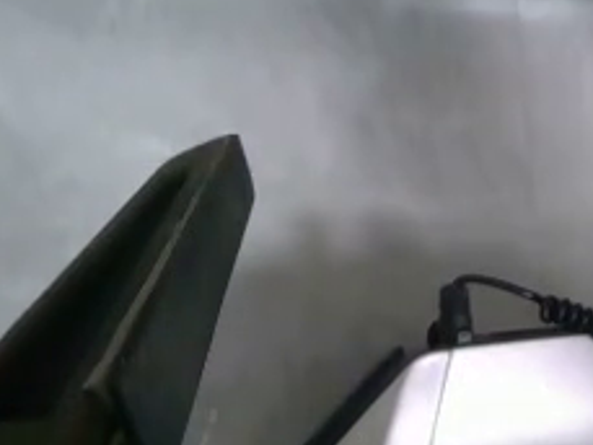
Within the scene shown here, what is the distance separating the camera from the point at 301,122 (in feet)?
2.865

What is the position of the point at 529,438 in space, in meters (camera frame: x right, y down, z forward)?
(0.168, 0.158, 0.598)

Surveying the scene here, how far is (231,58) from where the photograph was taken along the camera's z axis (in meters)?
0.874

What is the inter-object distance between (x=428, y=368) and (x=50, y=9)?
0.510m

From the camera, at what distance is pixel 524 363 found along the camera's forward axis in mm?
604

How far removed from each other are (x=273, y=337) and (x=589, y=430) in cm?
33.5

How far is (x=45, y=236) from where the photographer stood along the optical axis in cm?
82.9

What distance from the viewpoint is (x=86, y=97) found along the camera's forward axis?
0.853 meters

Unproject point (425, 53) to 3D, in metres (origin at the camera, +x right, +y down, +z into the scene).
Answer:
(0.139, -0.182, 0.901)

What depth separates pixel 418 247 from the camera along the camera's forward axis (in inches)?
34.22

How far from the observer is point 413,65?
0.897m

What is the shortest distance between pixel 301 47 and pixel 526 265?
12.87 inches

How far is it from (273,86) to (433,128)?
170 millimetres

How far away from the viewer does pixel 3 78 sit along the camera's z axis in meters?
0.846

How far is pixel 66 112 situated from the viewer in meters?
0.849

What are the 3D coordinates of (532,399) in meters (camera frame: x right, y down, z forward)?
(0.171, 0.130, 0.601)

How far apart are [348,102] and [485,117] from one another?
0.151m

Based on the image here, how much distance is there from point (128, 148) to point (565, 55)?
1.565ft
